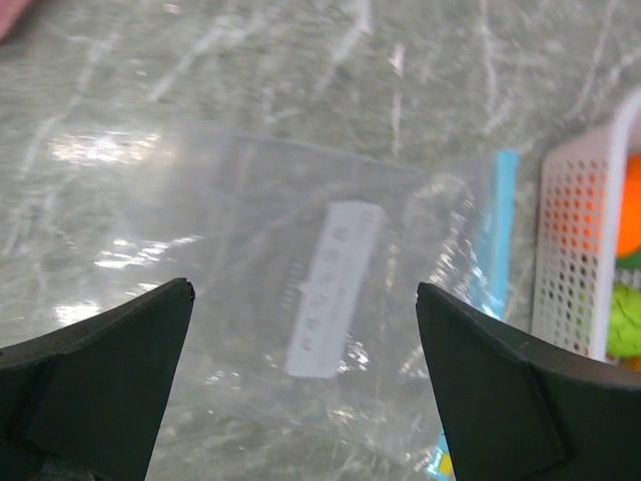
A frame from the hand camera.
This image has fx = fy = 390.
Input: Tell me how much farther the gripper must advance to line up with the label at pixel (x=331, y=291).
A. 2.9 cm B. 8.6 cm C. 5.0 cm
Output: B
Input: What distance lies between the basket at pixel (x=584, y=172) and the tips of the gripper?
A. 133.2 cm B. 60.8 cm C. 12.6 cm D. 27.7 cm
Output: D
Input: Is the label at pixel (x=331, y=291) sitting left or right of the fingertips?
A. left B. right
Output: B
